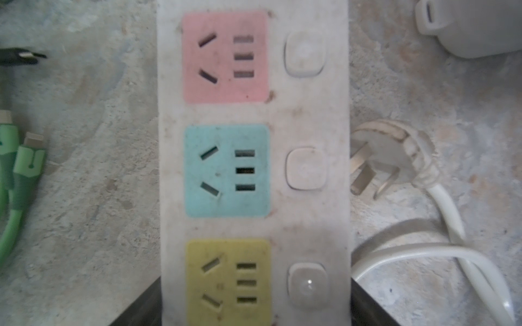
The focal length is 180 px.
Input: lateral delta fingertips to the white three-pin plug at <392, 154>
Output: 0.065 metres right.
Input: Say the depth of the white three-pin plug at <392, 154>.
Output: Approx. 0.083 metres.
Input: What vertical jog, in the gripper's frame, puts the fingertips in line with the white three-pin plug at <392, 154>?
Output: 0.057 metres up.
